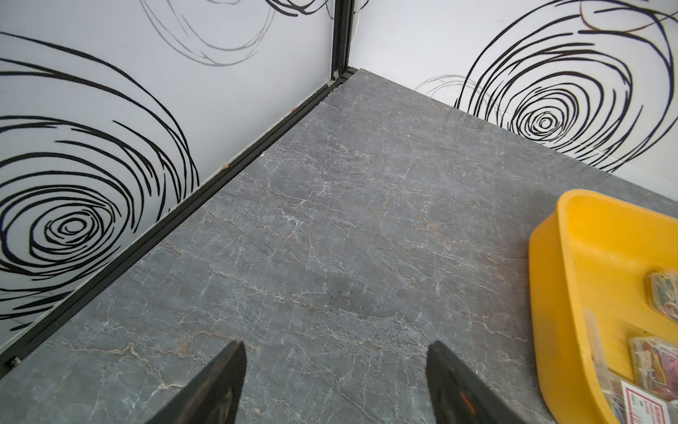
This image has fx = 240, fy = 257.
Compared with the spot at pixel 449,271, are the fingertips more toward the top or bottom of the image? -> The fingertips are nearer the bottom of the image than the spot at pixel 449,271.
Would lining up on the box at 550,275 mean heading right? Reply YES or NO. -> YES
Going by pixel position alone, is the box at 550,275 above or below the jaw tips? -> In the picture, the box at 550,275 is above the jaw tips.
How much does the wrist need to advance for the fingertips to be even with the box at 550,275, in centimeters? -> About 12.3 centimeters, forward only.
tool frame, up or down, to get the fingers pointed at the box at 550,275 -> Move down.
